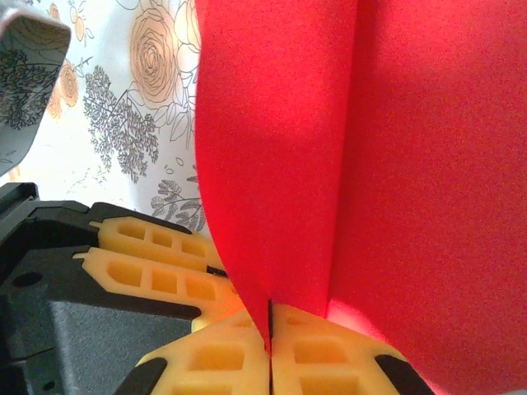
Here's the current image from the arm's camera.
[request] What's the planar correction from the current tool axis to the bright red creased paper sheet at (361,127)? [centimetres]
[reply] It's 2.3 centimetres right and 5.3 centimetres up.
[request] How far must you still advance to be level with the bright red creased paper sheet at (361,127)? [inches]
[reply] Close to 0.5 inches.
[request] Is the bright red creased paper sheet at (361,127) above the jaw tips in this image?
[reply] Yes.
